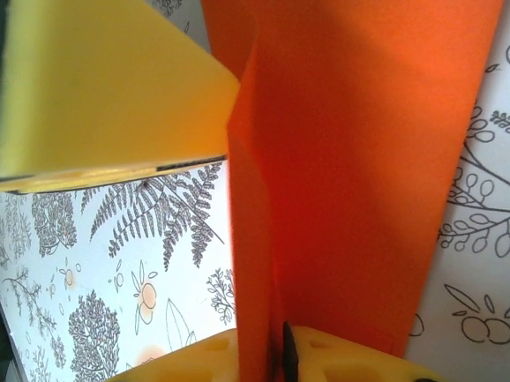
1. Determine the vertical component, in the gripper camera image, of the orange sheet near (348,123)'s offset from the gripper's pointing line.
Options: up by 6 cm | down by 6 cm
up by 6 cm
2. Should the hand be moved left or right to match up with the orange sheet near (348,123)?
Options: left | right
right
